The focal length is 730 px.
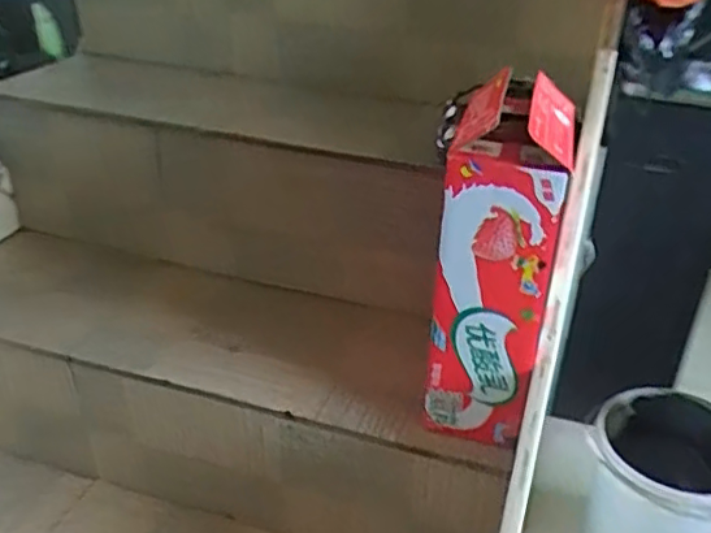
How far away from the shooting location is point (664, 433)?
1.473 metres

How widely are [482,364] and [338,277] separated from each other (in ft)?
1.553

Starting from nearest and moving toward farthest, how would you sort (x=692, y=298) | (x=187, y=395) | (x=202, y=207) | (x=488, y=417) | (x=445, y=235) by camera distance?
1. (x=445, y=235)
2. (x=488, y=417)
3. (x=187, y=395)
4. (x=202, y=207)
5. (x=692, y=298)

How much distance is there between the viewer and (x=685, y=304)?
5.497ft

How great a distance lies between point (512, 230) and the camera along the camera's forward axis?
2.309ft

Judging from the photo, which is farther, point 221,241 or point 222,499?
point 221,241

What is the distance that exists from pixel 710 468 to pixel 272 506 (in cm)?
93.2

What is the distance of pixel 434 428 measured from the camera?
84.8 centimetres

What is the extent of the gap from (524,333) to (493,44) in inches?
21.66

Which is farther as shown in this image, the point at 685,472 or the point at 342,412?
the point at 685,472

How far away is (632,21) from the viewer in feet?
3.243

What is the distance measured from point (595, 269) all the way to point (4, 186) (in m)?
1.195

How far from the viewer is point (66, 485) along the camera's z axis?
43.48 inches

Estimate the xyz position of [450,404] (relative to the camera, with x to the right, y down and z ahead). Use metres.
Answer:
(0.109, 0.159, 0.830)

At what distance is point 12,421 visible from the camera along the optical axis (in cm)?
112.4

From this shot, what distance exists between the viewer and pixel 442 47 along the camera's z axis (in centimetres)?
110.0

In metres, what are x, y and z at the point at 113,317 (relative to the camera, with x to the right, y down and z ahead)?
(-0.349, 0.074, 1.075)

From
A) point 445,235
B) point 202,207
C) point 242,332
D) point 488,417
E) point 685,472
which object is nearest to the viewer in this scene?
point 445,235

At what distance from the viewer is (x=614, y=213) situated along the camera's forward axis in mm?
1560

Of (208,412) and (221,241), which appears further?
(221,241)

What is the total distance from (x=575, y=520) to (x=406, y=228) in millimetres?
945

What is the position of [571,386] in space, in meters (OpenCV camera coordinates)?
(0.556, 0.310, 1.840)

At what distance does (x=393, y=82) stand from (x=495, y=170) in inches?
18.50
